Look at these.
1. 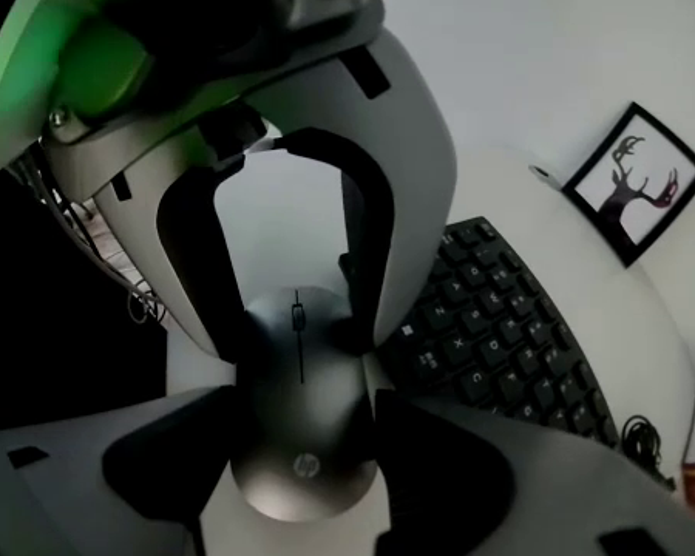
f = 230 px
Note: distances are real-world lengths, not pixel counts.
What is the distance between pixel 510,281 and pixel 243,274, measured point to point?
17.8 centimeters or so.
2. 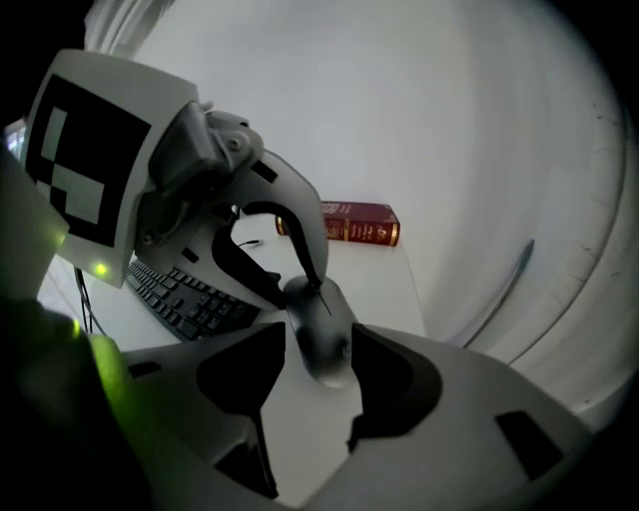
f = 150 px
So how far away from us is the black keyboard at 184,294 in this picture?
I'd estimate 16.2 centimeters.
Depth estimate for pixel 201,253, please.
It's roughly 9.7 centimeters from the lens.
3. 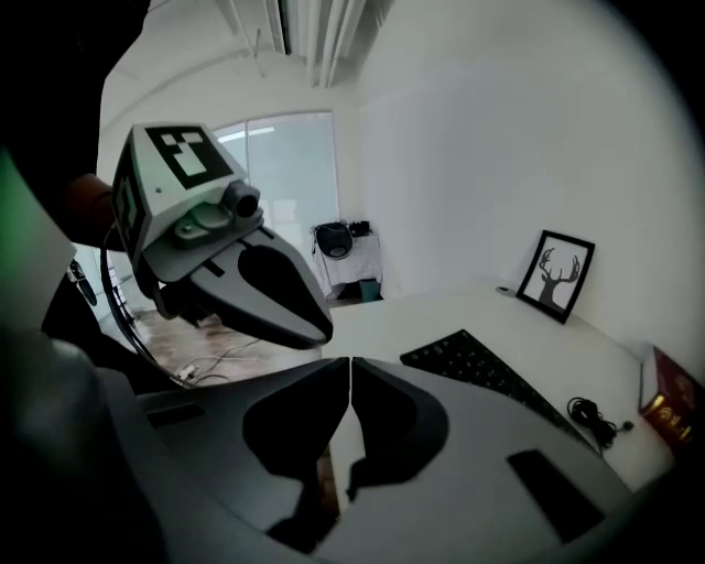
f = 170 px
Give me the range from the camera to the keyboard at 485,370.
The keyboard at 485,370 sits about 17.2 centimeters away.
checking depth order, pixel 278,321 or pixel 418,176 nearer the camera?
Looks like pixel 278,321.
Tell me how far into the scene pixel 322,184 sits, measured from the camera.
That's 193.6 centimeters.
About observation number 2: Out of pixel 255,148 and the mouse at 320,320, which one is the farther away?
The more distant is the mouse at 320,320.
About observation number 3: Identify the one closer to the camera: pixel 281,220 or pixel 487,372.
Pretty sure it's pixel 487,372.
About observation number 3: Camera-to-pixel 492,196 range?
About 43.2 centimeters from the camera.
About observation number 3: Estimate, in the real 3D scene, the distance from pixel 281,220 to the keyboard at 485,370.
Just about 230.7 centimeters.
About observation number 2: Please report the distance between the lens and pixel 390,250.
Close to 27.5 centimeters.
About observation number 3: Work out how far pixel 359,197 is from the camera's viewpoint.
It's 198.9 centimeters away.
